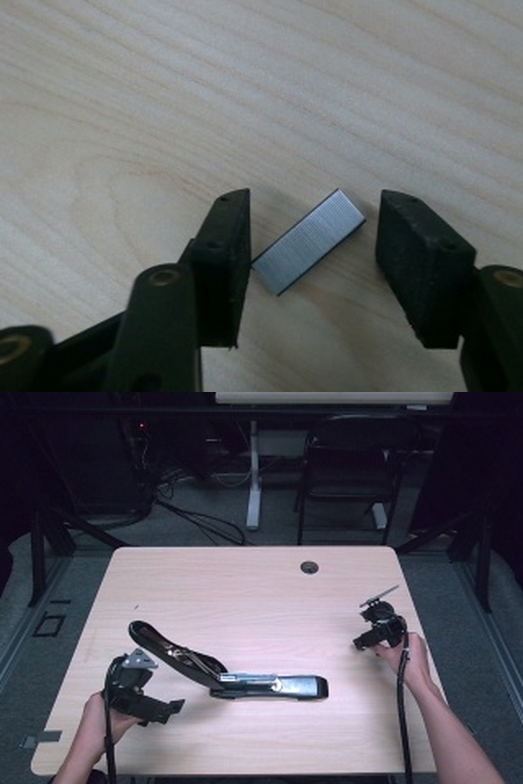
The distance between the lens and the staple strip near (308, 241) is 10 cm.
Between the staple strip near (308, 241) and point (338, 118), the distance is 4 cm.
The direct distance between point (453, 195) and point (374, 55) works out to 5 cm.
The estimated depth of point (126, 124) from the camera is 12 cm.
